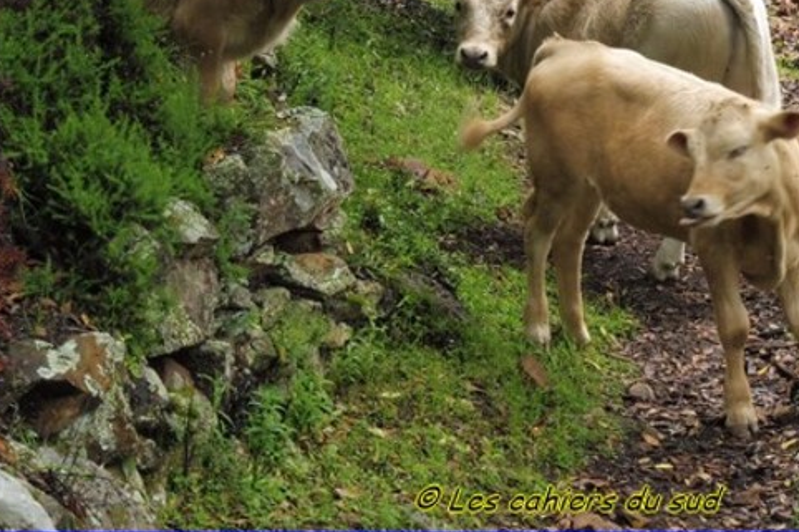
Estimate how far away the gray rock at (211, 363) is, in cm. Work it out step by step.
Opposite edges: (200, 343), (228, 387)
Real size ≈ 23.6 cm
Apparent size = √((228 − 200)² + (387 − 343)²) = 52 px
Focal length ≈ 1700 px
Distance = focal length × real size ÷ apparent size = 1700 × 23.6 ÷ 52 = 771.5 cm
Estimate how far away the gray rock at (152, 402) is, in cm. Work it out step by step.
Opposite edges: (142, 364), (156, 432)
Real size ≈ 28.5 cm
Apparent size = √((156 − 142)² + (432 − 364)²) = 69 px
Distance = focal length × real size ÷ apparent size = 1700 × 28.5 ÷ 69 = 702.2 cm
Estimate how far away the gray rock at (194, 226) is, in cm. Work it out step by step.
Opposite edges: (166, 205), (211, 251)
Real size ≈ 29.6 cm
Apparent size = √((211 − 166)² + (251 − 205)²) = 64 px
Distance = focal length × real size ÷ apparent size = 1700 × 29.6 ÷ 64 = 786.2 cm
